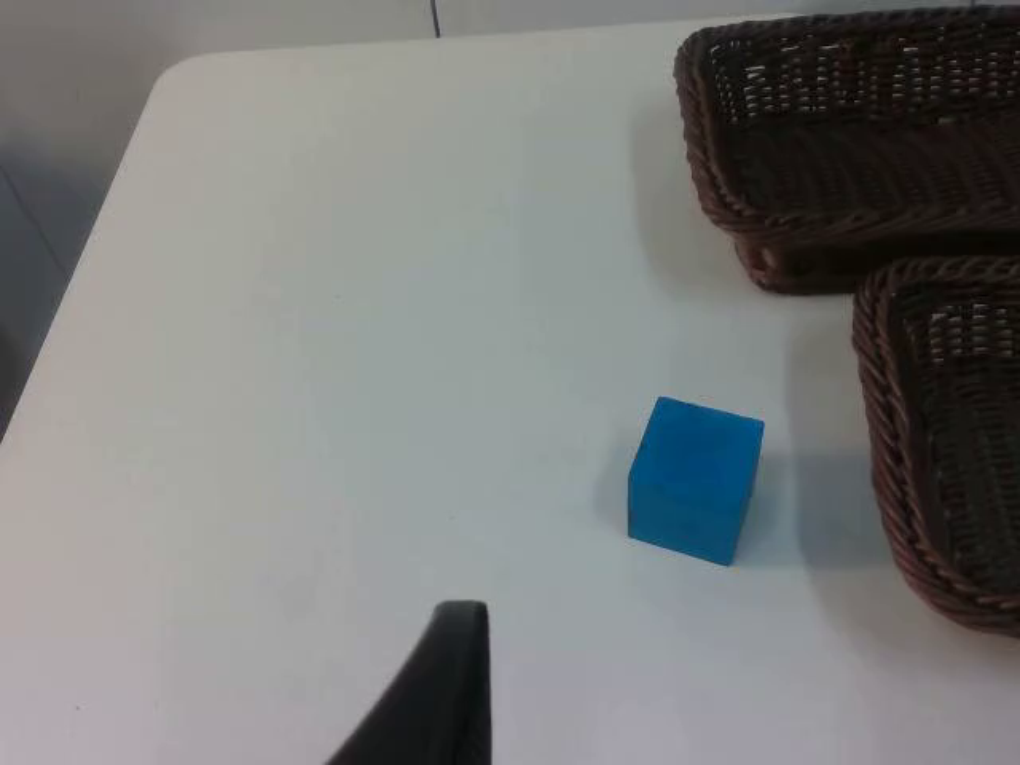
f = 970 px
width across the blue cube (cm)	5.2
